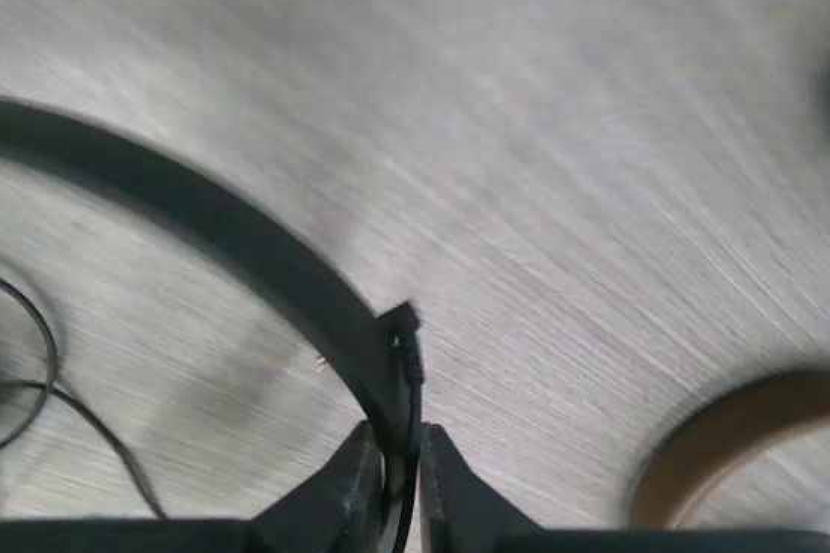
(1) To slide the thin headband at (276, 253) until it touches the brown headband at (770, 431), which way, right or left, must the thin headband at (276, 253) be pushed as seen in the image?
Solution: right
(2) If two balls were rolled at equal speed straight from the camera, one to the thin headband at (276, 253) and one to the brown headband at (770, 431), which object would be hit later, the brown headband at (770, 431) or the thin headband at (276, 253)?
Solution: the brown headband
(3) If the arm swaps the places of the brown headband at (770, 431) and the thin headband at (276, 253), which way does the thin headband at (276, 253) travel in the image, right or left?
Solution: right
